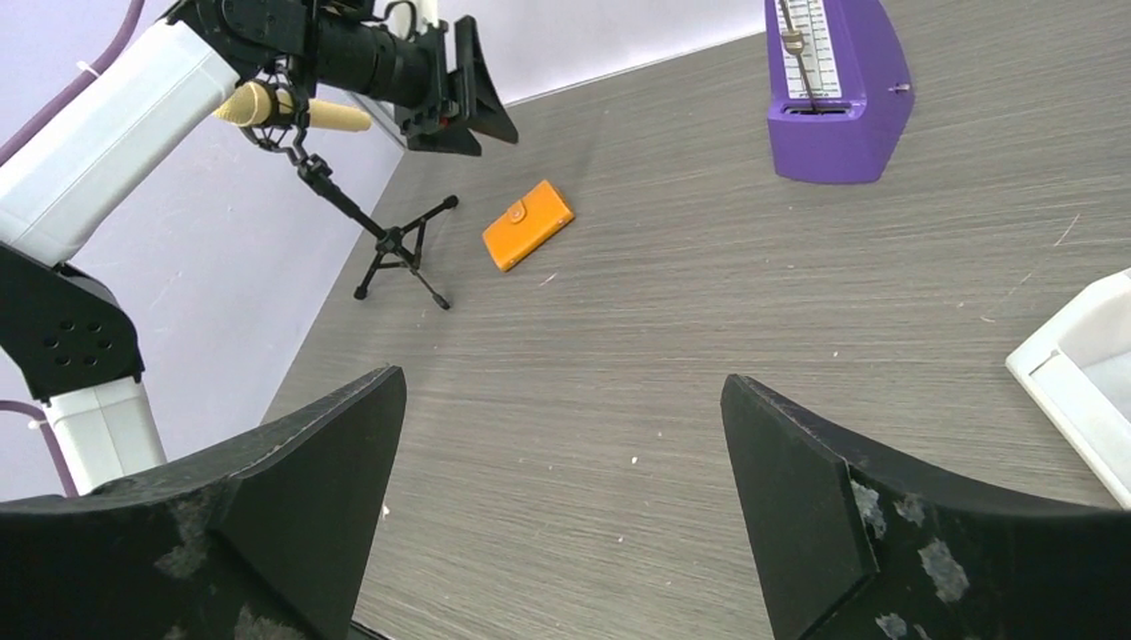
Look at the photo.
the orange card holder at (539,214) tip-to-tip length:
11cm
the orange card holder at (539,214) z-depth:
67cm
